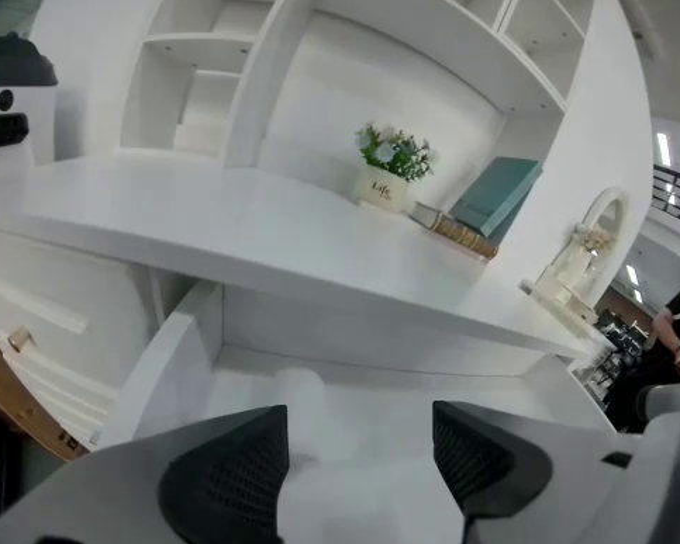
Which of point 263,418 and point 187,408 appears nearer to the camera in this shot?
point 263,418

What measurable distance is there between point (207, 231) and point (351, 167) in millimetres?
591

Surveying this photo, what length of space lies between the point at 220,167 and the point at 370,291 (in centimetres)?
41.2

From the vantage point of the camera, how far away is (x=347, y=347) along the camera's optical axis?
210mm

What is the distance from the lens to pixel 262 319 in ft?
0.611

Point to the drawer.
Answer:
(166, 364)

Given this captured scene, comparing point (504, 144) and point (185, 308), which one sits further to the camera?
point (504, 144)

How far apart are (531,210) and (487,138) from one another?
389 mm

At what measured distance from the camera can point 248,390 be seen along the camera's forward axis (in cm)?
16.3

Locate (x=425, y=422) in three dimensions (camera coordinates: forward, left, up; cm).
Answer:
(17.8, -8.9, -15.8)

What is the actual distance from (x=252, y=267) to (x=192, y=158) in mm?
450

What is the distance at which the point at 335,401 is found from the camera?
0.180 meters

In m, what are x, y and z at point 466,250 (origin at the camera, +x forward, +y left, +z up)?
(0.483, -0.316, 0.061)

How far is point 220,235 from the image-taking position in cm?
11.4

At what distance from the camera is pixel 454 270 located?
249 mm

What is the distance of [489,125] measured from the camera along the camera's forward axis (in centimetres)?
56.3

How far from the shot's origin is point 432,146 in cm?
60.1

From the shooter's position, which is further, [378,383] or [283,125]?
[283,125]
